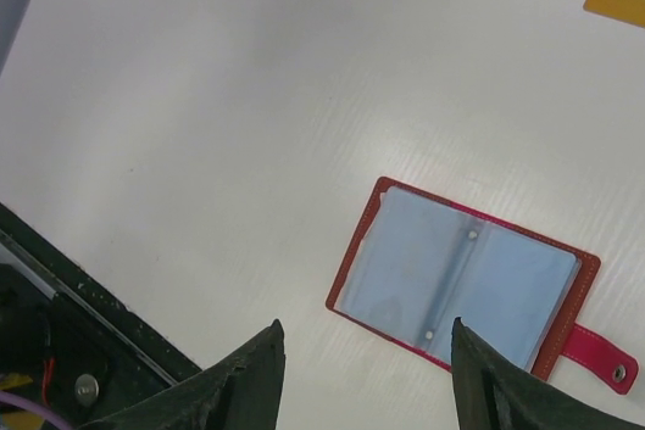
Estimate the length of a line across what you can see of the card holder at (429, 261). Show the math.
Physical size ≈ 18.2 cm
Edge pixels: (349, 247), (611, 345)
Size in pixels = √((611 - 349)² + (345 - 247)²) = 280 px
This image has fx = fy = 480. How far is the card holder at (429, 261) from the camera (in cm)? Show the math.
Depth = focal length × physical size / size in pixels = 480 × 18.2 / 280 = 31.2 cm
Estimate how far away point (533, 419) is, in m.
0.078
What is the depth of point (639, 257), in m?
0.279
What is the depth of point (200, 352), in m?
0.394
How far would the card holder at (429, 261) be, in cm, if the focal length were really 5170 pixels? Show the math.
Depth = focal length × physical size / size in pixels = 5170 × 18.2 / 280 = 336.1 cm
